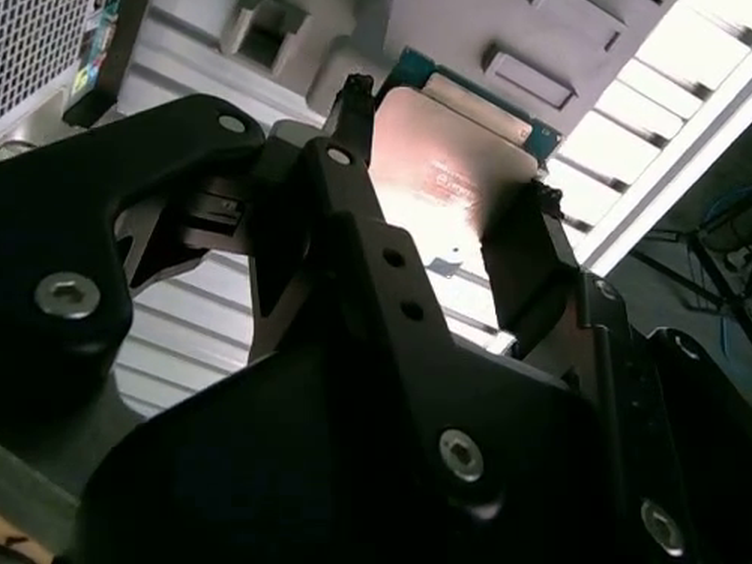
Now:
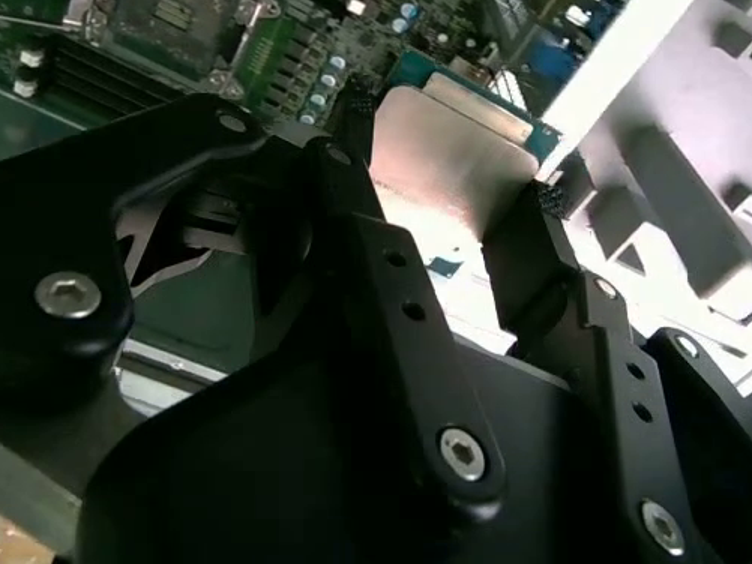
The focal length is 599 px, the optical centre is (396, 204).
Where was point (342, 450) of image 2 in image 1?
on the gripper
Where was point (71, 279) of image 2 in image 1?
on the gripper
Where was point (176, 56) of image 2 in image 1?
out of view
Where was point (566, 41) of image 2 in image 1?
out of view
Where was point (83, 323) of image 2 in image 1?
on the gripper
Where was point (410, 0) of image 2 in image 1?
out of view
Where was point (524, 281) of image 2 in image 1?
on the gripper
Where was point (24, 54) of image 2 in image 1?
out of view
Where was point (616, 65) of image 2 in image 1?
out of view
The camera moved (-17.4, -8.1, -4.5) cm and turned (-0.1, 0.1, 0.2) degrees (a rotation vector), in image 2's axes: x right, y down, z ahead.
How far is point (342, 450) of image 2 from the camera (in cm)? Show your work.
In image 1: it moves with the camera, so can't triangulate
Estimated depth ≈ 6.6 cm
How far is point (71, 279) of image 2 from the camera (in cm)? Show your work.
In image 1: it moves with the camera, so can't triangulate
Estimated depth ≈ 6.6 cm
